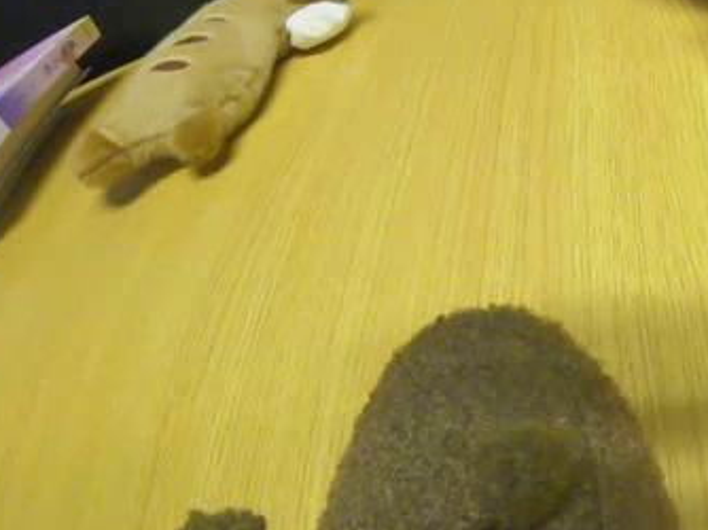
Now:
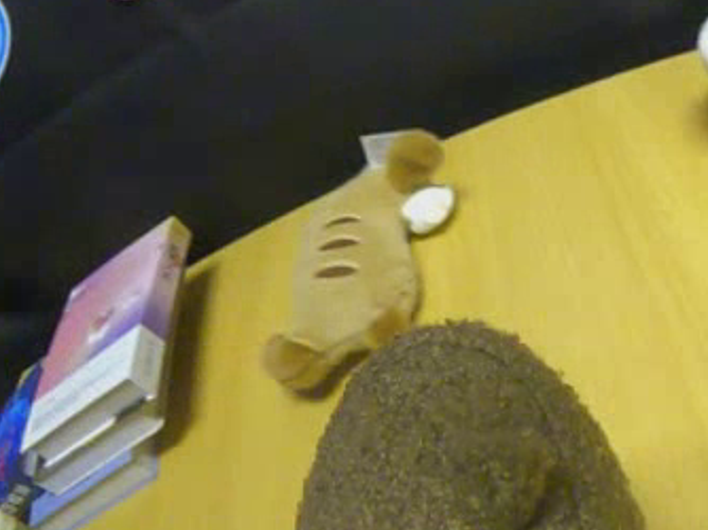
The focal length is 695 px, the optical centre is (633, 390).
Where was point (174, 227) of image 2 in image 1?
[84, 26]
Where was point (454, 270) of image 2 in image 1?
[314, 84]
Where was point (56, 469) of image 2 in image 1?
out of view
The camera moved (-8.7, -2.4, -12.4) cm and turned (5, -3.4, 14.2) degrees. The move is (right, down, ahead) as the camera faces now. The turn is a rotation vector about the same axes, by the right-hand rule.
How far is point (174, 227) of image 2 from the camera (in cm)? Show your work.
In image 1: (84, 26)
Lens distortion: too large to triangulate
Depth by eye ≈ 57.0 cm
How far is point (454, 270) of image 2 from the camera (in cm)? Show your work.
In image 1: (314, 84)
Lens distortion: too large to triangulate
Depth by eye ≈ 52.0 cm
